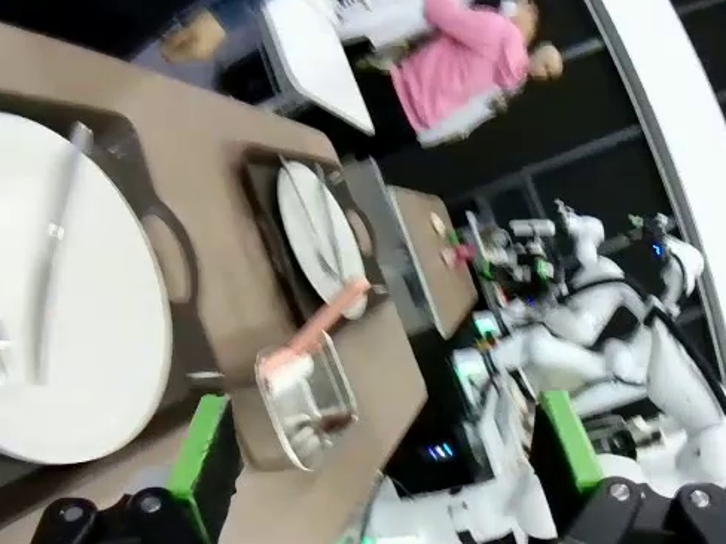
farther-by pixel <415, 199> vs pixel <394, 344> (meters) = 1.28
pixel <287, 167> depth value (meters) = 0.85
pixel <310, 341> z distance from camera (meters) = 0.55
